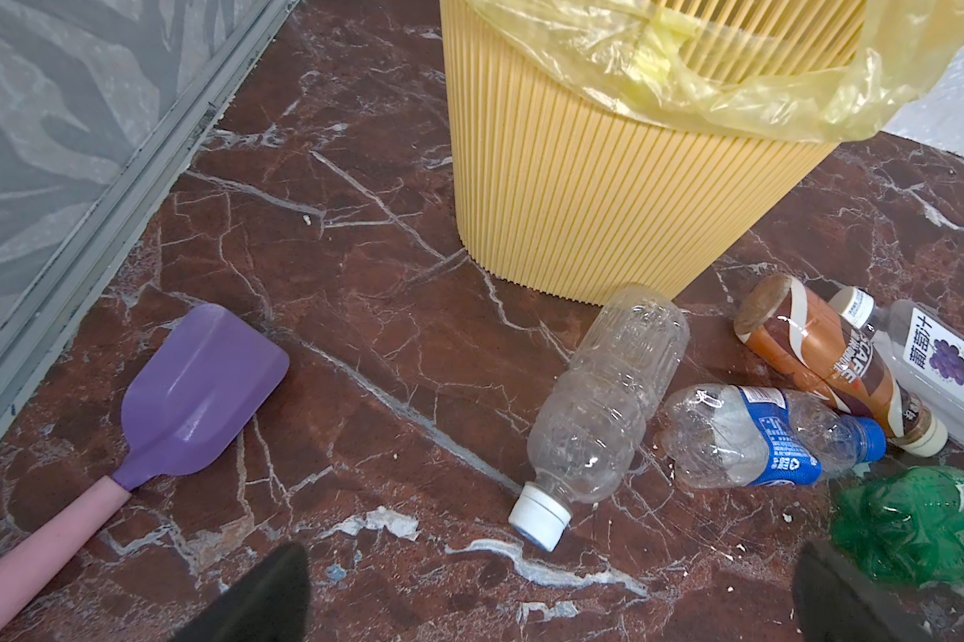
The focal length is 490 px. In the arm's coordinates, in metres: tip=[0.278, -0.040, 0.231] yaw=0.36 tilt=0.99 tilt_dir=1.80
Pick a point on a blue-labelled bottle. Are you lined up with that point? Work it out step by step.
Blue-labelled bottle: at (759, 439)
Going straight down, the gripper lands at: (468, 586)
Error right in the image ≈ 0.173 m
Error up in the image ≈ 0.073 m
Image right, in the arm's axes = (cos(yaw), sin(yaw)) = (cos(0.36), sin(0.36)) = (0.936, 0.352)
Image up, in the arm's axes = (-sin(yaw), cos(yaw)) = (-0.352, 0.936)
Move = error right × image right + error up × image up = 0.173 × (0.936, 0.352) + 0.073 × (-0.352, 0.936) = (0.136, 0.129) m
Goal = tip + move = (0.278, -0.040) + (0.136, 0.129) = (0.414, 0.089) m
Distance to move = √(0.136² + 0.129²) = 0.187 m
Lined up (within 0.02 m)? 0.187 ≥ 0.02, so no
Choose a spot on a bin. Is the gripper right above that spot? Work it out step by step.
Bin: at (608, 180)
Going straight down, the gripper lands at: (468, 586)
Error right in the image ≈ 0.049 m
Error up in the image ≈ 0.166 m
Image right, in the arm's axes = (cos(yaw), sin(yaw)) = (cos(0.36), sin(0.36)) = (0.936, 0.352)
Image up, in the arm's axes = (-sin(yaw), cos(yaw)) = (-0.352, 0.936)
Move = error right × image right + error up × image up = 0.049 × (0.936, 0.352) + 0.166 × (-0.352, 0.936) = (-0.013, 0.173) m
Goal = tip + move = (0.278, -0.040) + (-0.013, 0.173) = (0.265, 0.133) m
Distance to move = √((-0.013)² + 0.173²) = 0.173 m
Lined up (within 0.02 m)? 0.173 ≥ 0.02, so no
